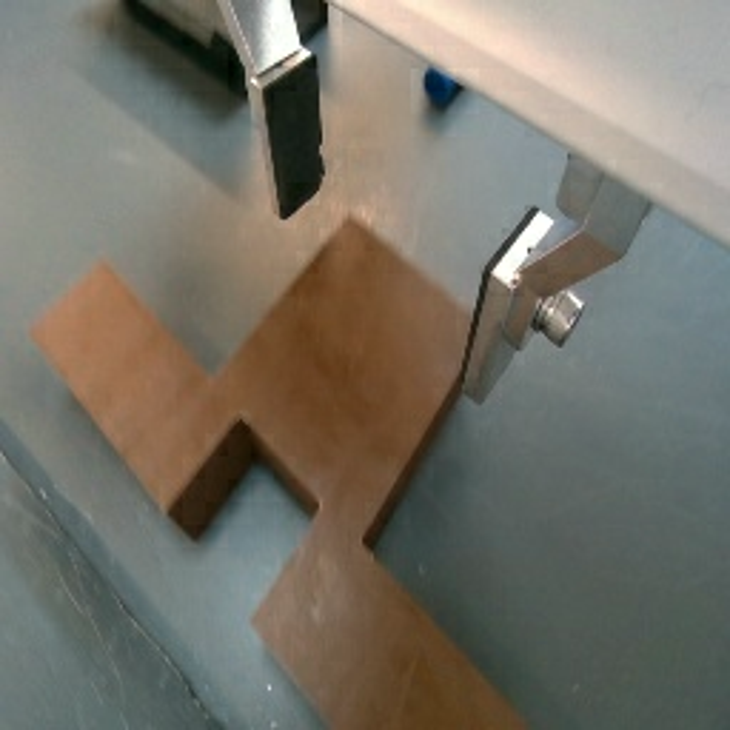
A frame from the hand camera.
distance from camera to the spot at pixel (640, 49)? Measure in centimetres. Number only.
5.6
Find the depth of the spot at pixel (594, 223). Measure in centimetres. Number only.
9.0
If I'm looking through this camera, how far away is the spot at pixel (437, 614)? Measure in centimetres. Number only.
14.6
